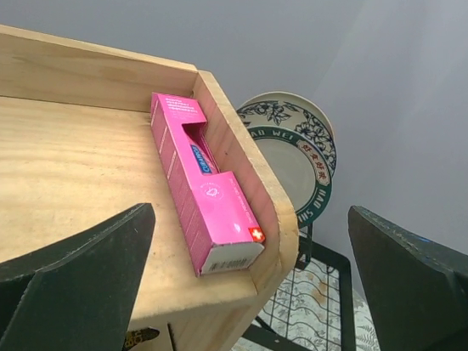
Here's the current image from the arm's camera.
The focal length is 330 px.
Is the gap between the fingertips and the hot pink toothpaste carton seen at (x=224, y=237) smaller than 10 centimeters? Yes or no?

Yes

